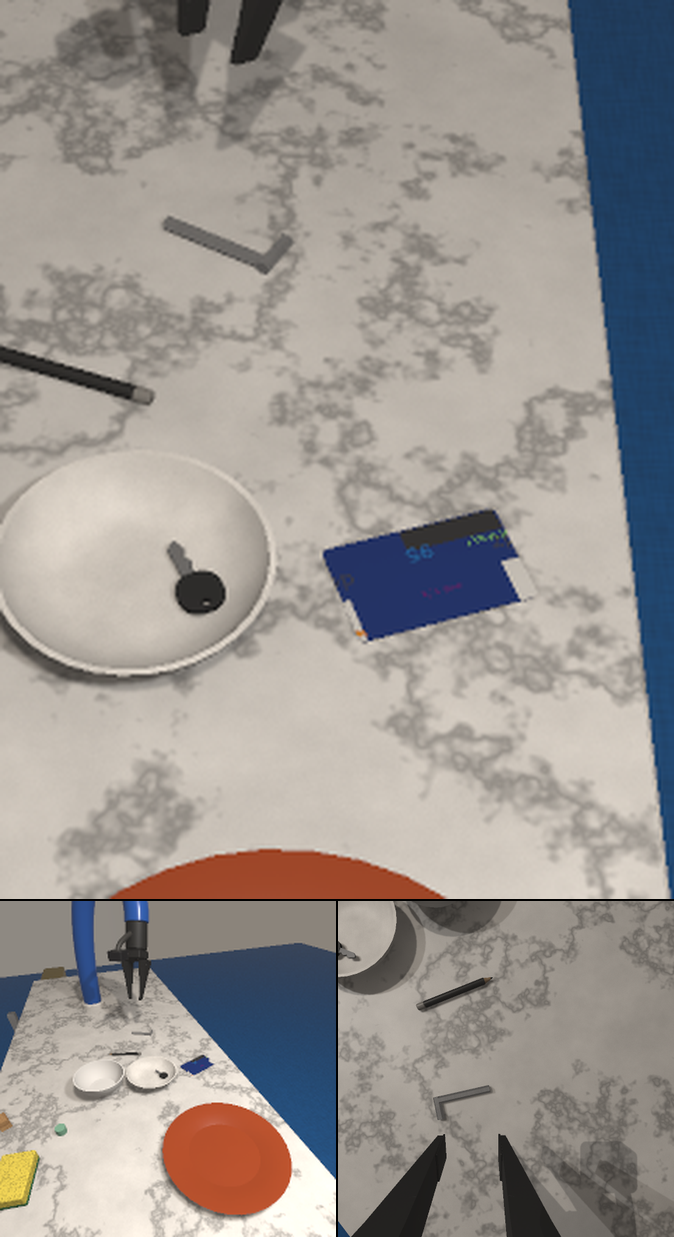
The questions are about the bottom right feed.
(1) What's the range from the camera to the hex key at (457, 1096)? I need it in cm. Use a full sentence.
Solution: The distance between the lens and the hex key at (457, 1096) is 21.5 centimeters.
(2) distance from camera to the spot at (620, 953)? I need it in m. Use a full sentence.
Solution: Relative to the camera, the spot at (620, 953) sits at a depth of 0.247 meters.
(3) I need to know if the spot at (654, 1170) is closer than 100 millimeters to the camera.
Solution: No.
